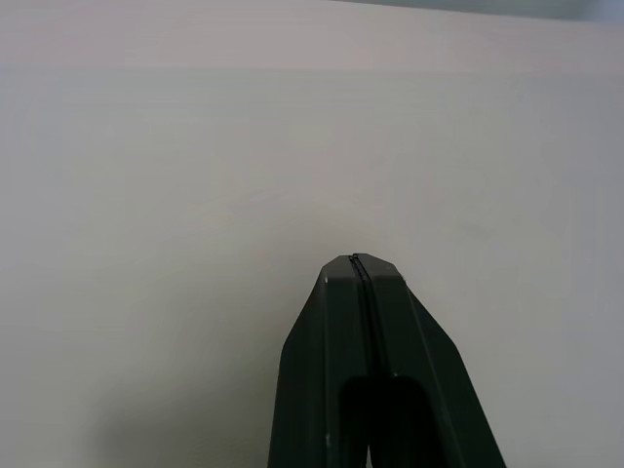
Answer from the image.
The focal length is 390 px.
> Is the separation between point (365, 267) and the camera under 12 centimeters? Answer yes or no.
Yes
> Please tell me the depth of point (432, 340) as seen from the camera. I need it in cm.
6.4
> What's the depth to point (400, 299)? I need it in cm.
6.8
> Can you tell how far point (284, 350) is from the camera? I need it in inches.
2.6
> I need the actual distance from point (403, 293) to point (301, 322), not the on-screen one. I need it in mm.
19
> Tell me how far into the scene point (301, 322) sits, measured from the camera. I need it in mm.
69
